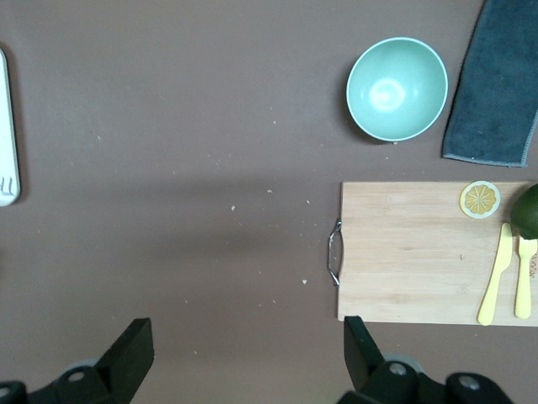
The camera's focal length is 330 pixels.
Question: Please tell me the depth of the cutting board at 417,258 as seen from the camera. Measure in centimetres.
Answer: 51.7 cm.

Question: How far up or down in the gripper frame must the TCP shift to be aligned with the green bowl at 397,92 (centimetres)?
Answer: Go 18.5 cm up.

Question: what sideways move puts the gripper in line with the cutting board at 417,258 (centimetres)?
Answer: It's 24.8 cm right.

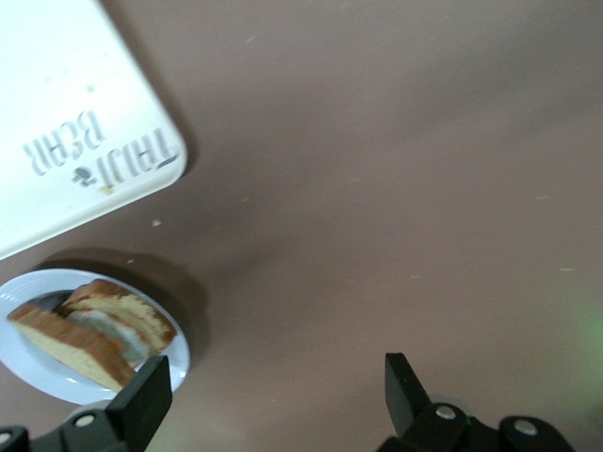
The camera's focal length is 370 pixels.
Question: Please tell me the depth of the plate at 30,363 as seen from the camera. Measure in centimetres.
Answer: 41.5 cm.

Question: How far up or down in the gripper frame must the TCP shift to be aligned with the plate at 30,363 (centimetres)?
Answer: Go 12.5 cm down.

Question: what sideways move puts the gripper in line with the slice at 82,348 (centimetres)?
Answer: It's 18.4 cm left.

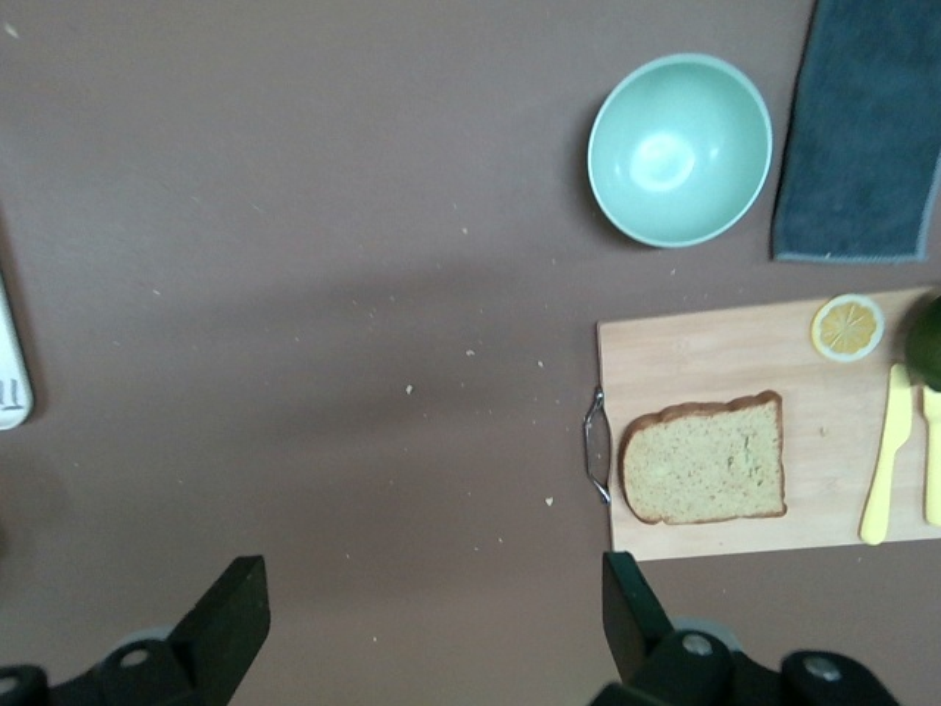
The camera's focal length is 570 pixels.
Question: Please tell me the depth of the slice at 700,462 as seen from the camera. Measure in centimetres.
Answer: 50.4 cm.

Question: How far up or down in the gripper frame must the TCP shift to be aligned with the cutting board at 710,356 (centimetres)?
Answer: Go 2.0 cm up.

Question: what sideways move puts the gripper in line with the slice at 700,462 (centimetres)?
Answer: It's 21.5 cm right.

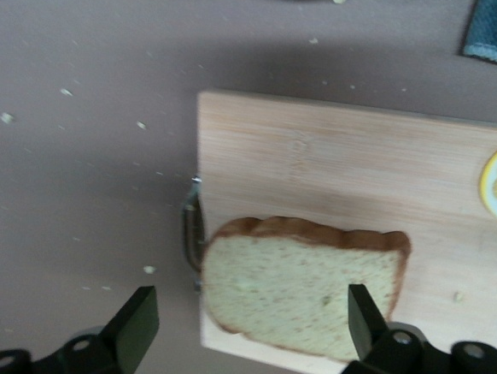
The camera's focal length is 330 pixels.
Question: Please tell me the depth of the slice at 277,275 as seen from the camera. Measure in centimetres.
Answer: 24.0 cm.

Question: How far up or down in the gripper frame must the TCP shift to be aligned with the cutting board at 342,166 (centimetres)?
Answer: Go 5.6 cm up.

Question: what sideways move puts the gripper in line with the cutting board at 342,166 (centimetres)?
Answer: It's 5.5 cm right.

